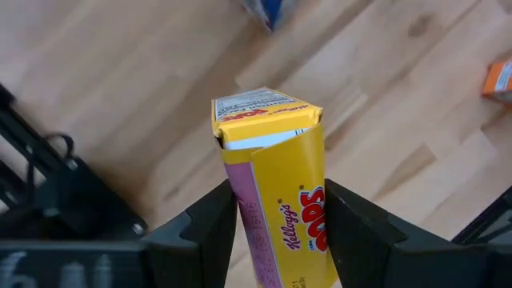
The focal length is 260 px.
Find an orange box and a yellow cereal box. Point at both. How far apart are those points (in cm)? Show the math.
Orange box: pixel (498, 82), depth ≈ 32.0 cm
Yellow cereal box: pixel (266, 123), depth ≈ 8.1 cm
Offset across the image ≈ 30.7 cm
Depth offset = 32.0 - 8.1 = 23.9 cm
Distance = sqrt(offset across the image^2 + depth offset^2) = sqrt(30.7^2 + 23.9^2) = 38.9 cm
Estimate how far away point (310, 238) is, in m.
0.091
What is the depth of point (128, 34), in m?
0.308
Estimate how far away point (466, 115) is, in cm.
34.5
